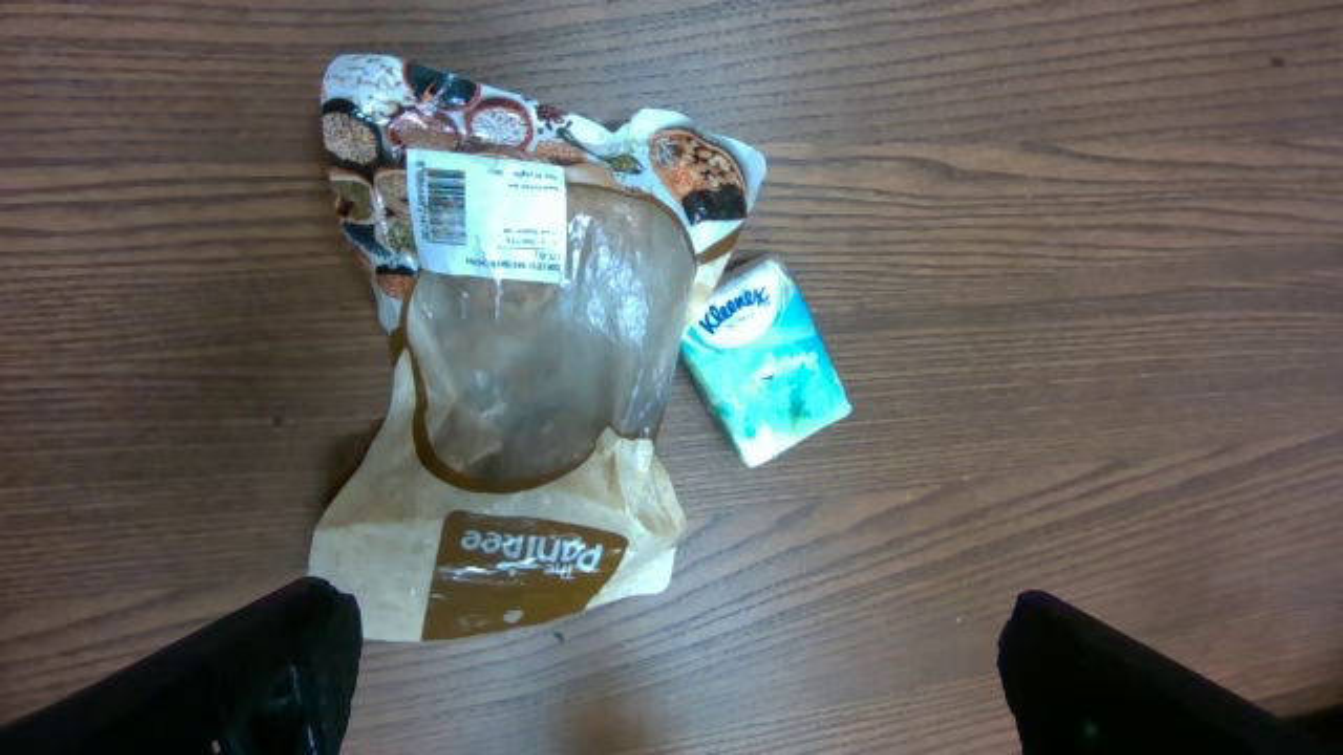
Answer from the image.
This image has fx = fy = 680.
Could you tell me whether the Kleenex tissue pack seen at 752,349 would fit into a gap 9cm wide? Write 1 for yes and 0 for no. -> 1
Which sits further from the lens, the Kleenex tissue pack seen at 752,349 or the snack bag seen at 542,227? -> the Kleenex tissue pack
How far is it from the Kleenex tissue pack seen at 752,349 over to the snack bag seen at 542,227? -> approximately 9.8cm
